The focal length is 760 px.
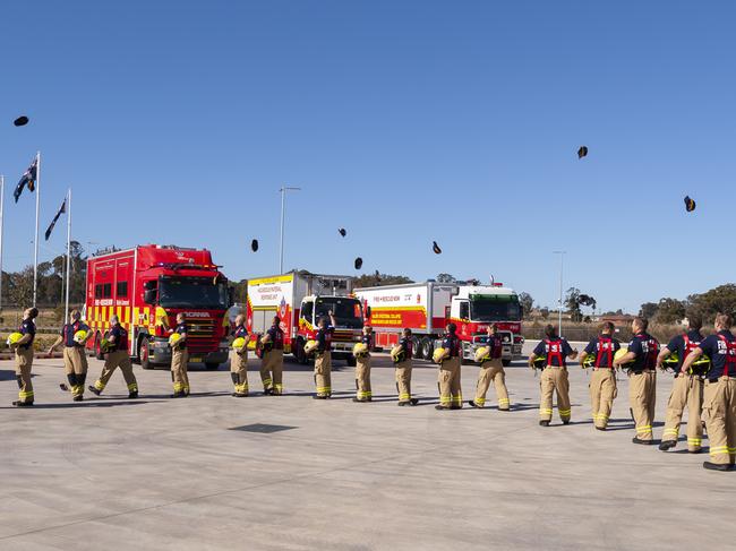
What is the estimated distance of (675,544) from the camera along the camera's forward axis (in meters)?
6.34

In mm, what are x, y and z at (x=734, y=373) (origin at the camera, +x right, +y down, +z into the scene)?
(4744, 1276, 9906)

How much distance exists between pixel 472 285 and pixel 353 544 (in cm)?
2555

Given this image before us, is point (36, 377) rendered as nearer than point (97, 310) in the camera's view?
Yes

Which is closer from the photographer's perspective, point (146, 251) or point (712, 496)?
point (712, 496)

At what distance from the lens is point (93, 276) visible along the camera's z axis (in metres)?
29.0

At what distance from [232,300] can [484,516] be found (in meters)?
17.6

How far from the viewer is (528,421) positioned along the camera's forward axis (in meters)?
14.2

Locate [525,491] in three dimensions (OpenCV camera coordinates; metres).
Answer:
(1.72, 2.35, 8.31)

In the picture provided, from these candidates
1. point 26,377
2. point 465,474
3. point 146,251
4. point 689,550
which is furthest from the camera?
point 146,251

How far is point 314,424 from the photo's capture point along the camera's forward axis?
13328 millimetres

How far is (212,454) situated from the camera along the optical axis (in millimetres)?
10336

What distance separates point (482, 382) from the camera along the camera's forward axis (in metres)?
15.9

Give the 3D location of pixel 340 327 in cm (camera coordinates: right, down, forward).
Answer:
(-99, 185, 2720)

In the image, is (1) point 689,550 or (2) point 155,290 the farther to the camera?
(2) point 155,290

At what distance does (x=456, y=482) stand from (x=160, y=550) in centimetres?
381

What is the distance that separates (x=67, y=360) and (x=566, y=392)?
1007cm

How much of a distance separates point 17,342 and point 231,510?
9.26 m

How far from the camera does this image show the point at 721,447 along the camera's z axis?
9789 mm

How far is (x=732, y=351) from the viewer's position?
9945mm

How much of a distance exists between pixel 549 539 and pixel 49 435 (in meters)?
8.25

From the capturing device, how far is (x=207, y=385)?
20.2 meters

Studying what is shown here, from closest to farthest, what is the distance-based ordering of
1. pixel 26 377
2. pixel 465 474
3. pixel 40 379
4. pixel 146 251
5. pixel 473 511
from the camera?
1. pixel 473 511
2. pixel 465 474
3. pixel 26 377
4. pixel 40 379
5. pixel 146 251
